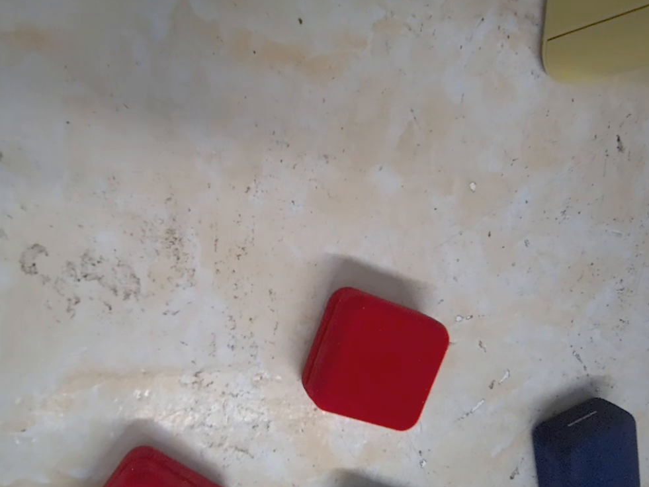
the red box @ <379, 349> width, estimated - 6.0 cm
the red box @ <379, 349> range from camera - 20.1 cm
